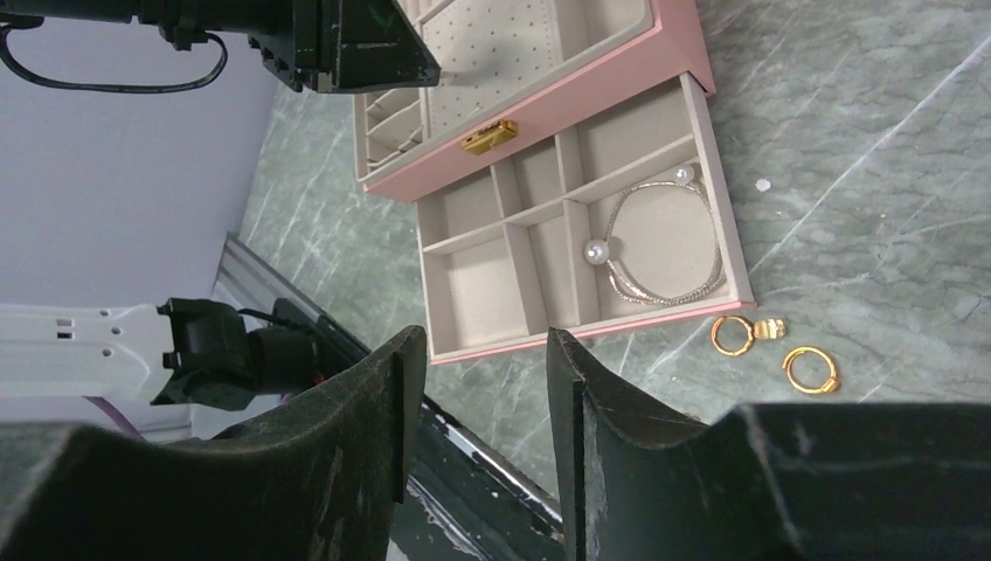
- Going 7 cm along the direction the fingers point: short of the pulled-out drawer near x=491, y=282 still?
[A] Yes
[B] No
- [A] Yes
